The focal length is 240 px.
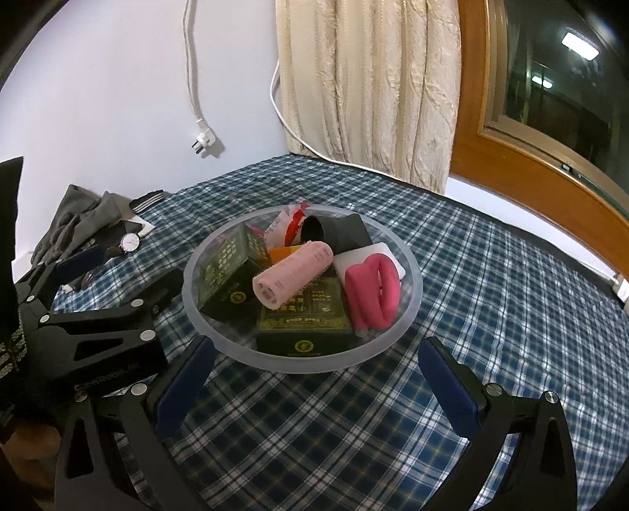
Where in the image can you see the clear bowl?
(411, 311)

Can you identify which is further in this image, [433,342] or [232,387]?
[232,387]

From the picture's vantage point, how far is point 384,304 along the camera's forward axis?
18.4cm

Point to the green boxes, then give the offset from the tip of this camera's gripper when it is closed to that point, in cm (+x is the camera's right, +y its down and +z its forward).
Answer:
(305, 318), offset (-0.8, -0.1, 3.4)

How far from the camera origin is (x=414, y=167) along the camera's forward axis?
47.1cm

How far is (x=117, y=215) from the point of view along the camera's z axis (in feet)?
1.04

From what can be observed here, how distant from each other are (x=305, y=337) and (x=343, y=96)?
50.9cm

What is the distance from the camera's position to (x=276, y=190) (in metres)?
0.43

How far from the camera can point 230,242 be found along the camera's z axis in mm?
205

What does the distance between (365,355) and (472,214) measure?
16.44 inches

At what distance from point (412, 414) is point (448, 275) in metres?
0.18

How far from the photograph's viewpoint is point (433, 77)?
30.5 centimetres

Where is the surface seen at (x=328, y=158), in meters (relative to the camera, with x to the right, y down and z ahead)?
(0.033, -0.281, 0.588)

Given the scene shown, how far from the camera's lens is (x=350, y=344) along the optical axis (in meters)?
0.16

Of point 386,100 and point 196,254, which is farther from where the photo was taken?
point 386,100

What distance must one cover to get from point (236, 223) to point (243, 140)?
1.207 feet

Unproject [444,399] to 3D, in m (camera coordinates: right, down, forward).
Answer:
(0.050, 0.051, 0.074)

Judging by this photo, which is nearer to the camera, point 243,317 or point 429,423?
point 429,423

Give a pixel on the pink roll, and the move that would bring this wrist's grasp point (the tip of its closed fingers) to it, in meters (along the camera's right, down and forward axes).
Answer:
[293,273], offset (-0.016, -0.031, 0.040)

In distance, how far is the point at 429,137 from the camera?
1.314 ft
